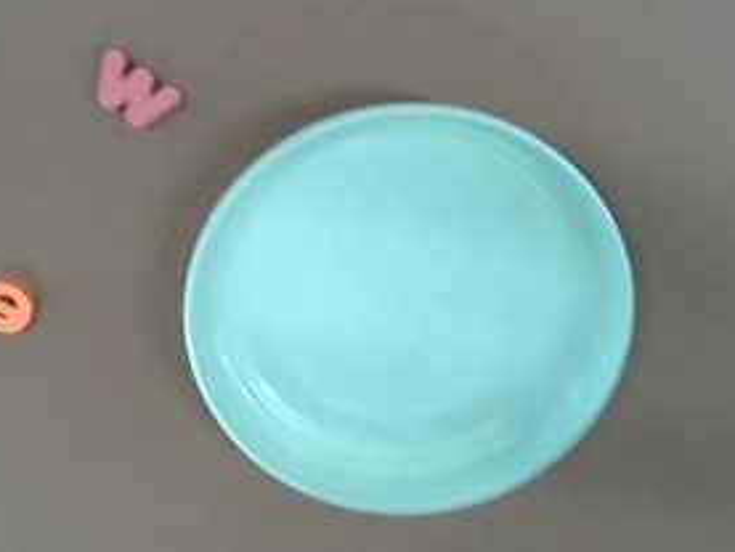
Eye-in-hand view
Determine whether the blue plate is wider than 400mm.
A) No B) Yes
Answer: A
the depth at the blue plate?
A) 469mm B) 214mm C) 1030mm D) 97mm
Answer: A
